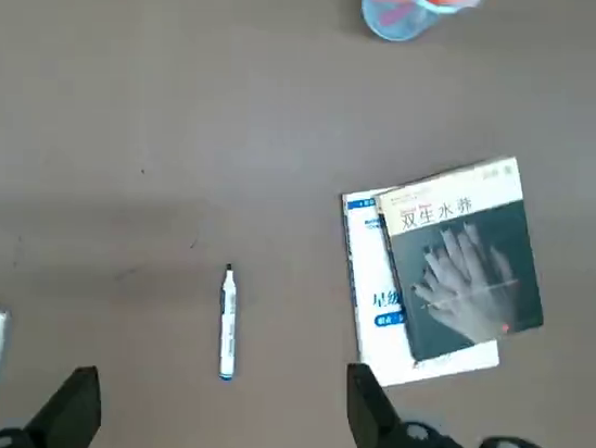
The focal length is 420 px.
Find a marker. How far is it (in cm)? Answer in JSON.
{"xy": [228, 328], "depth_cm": 48.9}
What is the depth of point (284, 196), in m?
0.49
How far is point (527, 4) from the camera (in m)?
0.50
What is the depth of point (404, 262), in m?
0.49
